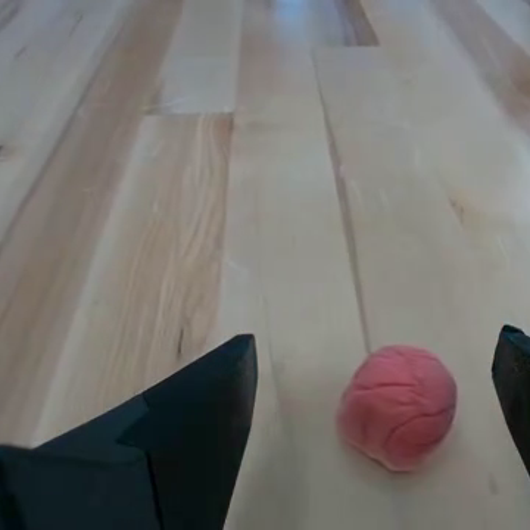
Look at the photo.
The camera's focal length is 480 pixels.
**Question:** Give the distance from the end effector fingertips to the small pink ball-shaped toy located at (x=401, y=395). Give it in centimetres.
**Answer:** approx 1.1 cm

